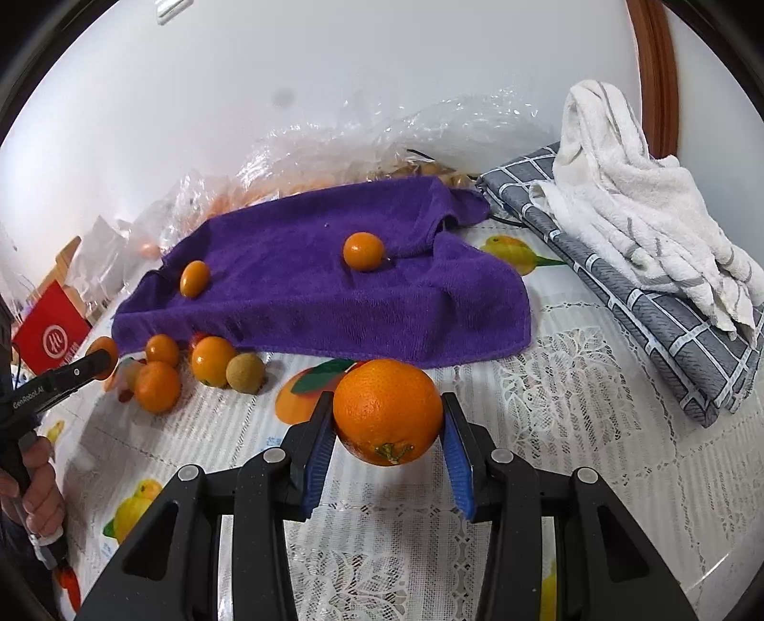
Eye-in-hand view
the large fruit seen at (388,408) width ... 3.9 cm
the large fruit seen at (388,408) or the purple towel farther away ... the purple towel
